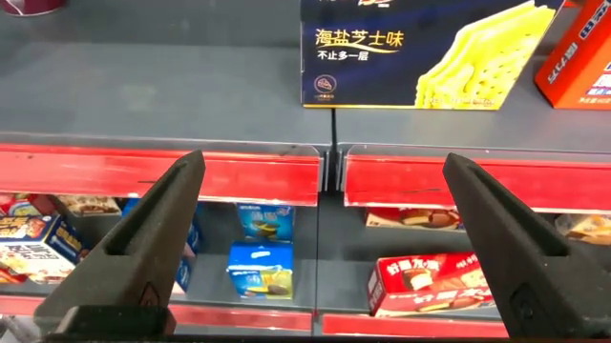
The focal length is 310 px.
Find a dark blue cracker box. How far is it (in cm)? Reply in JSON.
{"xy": [260, 268], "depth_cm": 45.8}
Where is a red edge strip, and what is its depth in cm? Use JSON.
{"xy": [340, 324], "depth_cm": 53.5}
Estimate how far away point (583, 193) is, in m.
0.223
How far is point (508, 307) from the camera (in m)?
0.085
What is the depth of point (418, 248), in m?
0.604
